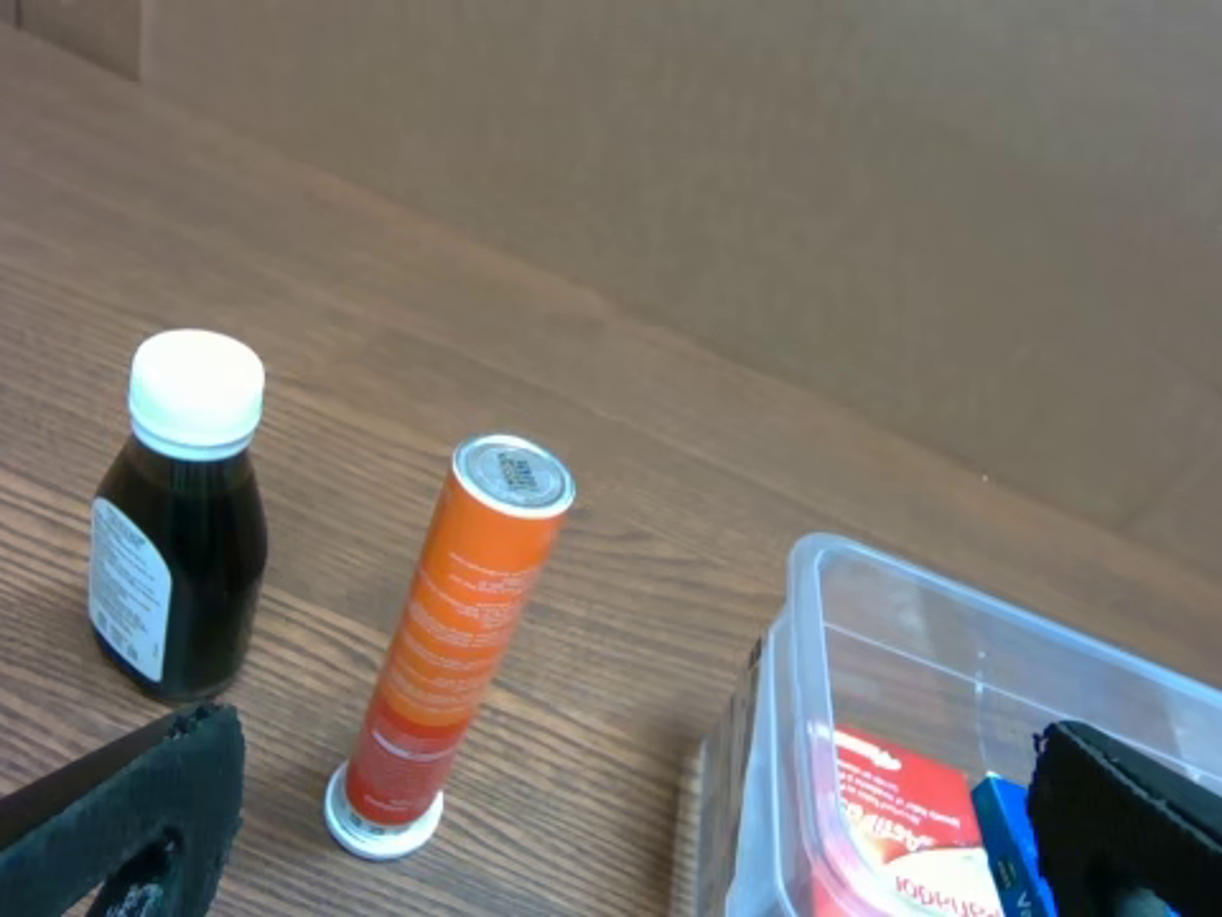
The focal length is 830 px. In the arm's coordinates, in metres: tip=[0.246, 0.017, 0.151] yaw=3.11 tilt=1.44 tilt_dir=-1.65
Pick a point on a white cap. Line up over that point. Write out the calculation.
White cap: pixel (199, 370)
Where the gripper would land: below the image
Error right in the image: about -0.095 m
Error up in the image: about 0.121 m
Image right, in the arm's axes = (cos(yaw), sin(yaw)) = (cos(3.11), sin(3.11)) = (-1.000, 0.032)
Image up, in the arm's axes = (-sin(yaw), cos(yaw)) = (-0.032, -1.000)
Move = error right * image right + error up * image up = -0.095 * (-1.000, 0.032) + 0.121 * (-0.032, -1.000) = (0.091, -0.124) m
New position = tip + move = (0.246, 0.017) + (0.091, -0.124) = (0.337, -0.107) m
Distance to move = sqrt(0.091^2 + (-0.124)^2) = 0.154 m
Lined up to begin with (within 0.02 m)? 0.154 >= 0.02, so no
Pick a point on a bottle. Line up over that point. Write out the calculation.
Bottle: pixel (182, 538)
Where the gripper would land: below the image
Error right in the image: about -0.087 m
Error up in the image: about 0.105 m
Image right, in the arm's axes = (cos(yaw), sin(yaw)) = (cos(3.11), sin(3.11)) = (-1.000, 0.032)
Image up, in the arm's axes = (-sin(yaw), cos(yaw)) = (-0.032, -1.000)
Move = error right * image right + error up * image up = -0.087 * (-1.000, 0.032) + 0.105 * (-0.032, -1.000) = (0.084, -0.108) m
New position = tip + move = (0.246, 0.017) + (0.084, -0.108) = (0.330, -0.091) m
Distance to move = sqrt(0.084^2 + (-0.108)^2) = 0.137 m
Lined up to begin with (within 0.02 m)? 0.137 >= 0.02, so no
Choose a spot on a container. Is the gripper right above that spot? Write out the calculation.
Container: pixel (899, 658)
Where the gripper would land: below the image
Error right in the image: about 0.144 m
Error up in the image: about 0.149 m
Image right, in the arm's axes = (cos(yaw), sin(yaw)) = (cos(3.11), sin(3.11)) = (-1.000, 0.032)
Image up, in the arm's axes = (-sin(yaw), cos(yaw)) = (-0.032, -1.000)
Move = error right * image right + error up * image up = 0.144 * (-1.000, 0.032) + 0.149 * (-0.032, -1.000) = (-0.149, -0.144) m
New position = tip + move = (0.246, 0.017) + (-0.149, -0.144) = (0.097, -0.127) m
Distance to move = sqrt((-0.149)^2 + (-0.144)^2) = 0.207 m
Lined up (within 0.02 m)? 0.207 >= 0.02, so no
